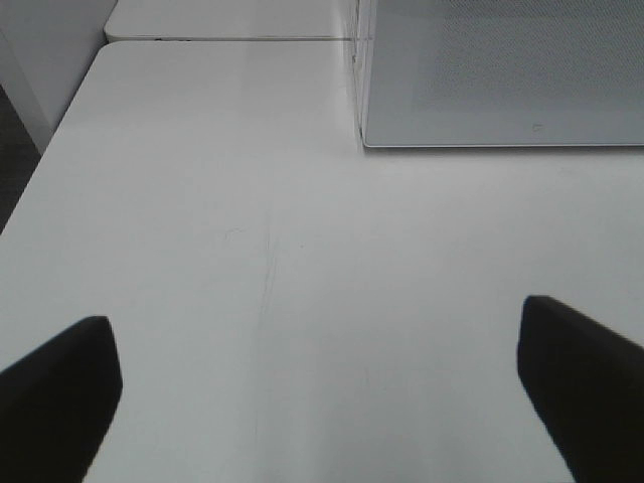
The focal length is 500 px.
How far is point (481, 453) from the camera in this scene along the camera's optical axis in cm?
34.2

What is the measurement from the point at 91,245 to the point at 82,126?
0.607 feet

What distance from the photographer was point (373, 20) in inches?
16.98

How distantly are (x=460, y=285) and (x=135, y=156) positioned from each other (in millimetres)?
364

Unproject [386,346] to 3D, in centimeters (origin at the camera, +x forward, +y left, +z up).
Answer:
(39.4, -5.3, -10.1)

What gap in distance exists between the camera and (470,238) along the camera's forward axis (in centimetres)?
46.6

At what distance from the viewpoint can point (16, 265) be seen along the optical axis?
44.7cm

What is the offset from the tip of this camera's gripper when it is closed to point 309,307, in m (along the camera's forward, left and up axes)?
(0.297, 0.009, -0.042)

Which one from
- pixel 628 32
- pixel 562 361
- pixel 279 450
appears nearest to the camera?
pixel 562 361

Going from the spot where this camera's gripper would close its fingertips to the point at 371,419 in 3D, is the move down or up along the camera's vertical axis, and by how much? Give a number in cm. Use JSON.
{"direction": "down", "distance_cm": 11.1}

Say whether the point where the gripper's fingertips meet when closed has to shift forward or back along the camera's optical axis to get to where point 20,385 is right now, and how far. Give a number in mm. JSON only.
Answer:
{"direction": "back", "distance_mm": 34}

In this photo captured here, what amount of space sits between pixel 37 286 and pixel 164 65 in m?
0.348

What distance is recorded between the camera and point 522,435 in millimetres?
350

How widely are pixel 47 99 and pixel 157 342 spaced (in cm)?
33.3

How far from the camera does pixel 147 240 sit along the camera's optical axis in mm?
465

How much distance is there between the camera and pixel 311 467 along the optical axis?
335 millimetres

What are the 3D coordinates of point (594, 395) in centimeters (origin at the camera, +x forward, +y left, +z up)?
(9.4, -5.1, -3.3)

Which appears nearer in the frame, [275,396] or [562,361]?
[562,361]

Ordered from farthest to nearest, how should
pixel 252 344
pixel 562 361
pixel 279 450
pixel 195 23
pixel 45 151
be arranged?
pixel 195 23 → pixel 45 151 → pixel 252 344 → pixel 279 450 → pixel 562 361

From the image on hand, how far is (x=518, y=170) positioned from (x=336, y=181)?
192 mm

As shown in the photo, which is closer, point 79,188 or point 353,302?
point 353,302

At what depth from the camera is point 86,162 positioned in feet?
1.761

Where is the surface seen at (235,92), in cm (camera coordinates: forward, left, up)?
(62.2, 10.5, 15.9)

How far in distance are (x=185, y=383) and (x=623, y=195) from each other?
44.8cm

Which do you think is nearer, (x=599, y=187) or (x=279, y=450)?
(x=279, y=450)

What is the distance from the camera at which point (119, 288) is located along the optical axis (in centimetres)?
43.1

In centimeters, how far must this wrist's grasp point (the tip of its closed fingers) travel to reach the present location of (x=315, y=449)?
25.6
